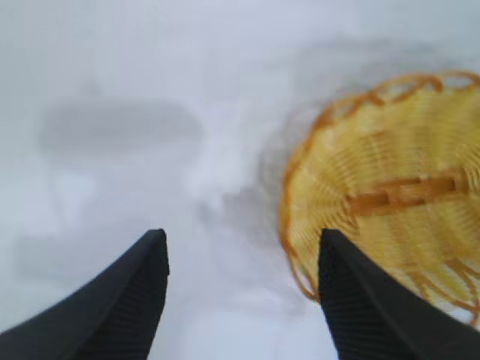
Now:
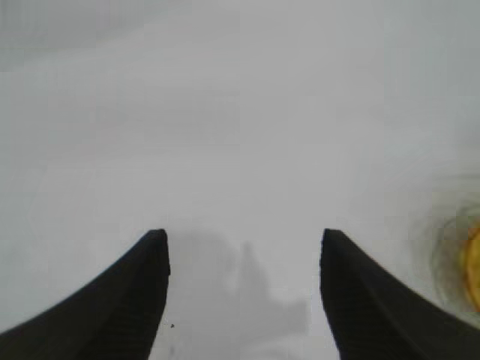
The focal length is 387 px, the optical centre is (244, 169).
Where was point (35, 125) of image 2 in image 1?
out of view
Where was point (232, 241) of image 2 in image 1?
out of view
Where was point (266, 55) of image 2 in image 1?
out of view
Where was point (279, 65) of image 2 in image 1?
out of view
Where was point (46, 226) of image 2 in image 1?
out of view
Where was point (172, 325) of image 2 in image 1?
out of view
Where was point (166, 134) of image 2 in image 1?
out of view
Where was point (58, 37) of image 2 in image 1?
out of view
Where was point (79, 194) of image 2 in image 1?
out of view
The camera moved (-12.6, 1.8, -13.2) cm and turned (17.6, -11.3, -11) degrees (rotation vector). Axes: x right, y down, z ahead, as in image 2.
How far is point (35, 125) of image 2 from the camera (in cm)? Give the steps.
Same point in image 1: out of view, so can't triangulate
Estimated depth ≈ 36.9 cm
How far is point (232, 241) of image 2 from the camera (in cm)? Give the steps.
Same point in image 1: out of view, so can't triangulate
Estimated depth ≈ 33.8 cm
